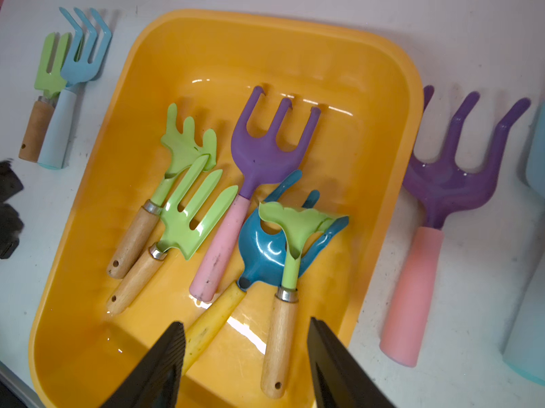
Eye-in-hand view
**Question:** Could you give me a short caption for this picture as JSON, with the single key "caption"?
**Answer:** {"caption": "Colorful hand tools in and around a yellow-orange tray"}

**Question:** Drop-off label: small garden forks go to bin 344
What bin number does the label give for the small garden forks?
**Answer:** bin 344

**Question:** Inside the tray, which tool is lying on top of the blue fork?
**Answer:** a green tool with a wooden handle

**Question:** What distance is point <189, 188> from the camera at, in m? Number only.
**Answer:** 0.253

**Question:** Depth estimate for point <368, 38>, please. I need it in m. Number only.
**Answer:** 0.169

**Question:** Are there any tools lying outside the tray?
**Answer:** Yes, there are.

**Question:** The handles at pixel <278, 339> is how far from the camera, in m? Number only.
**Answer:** 0.208

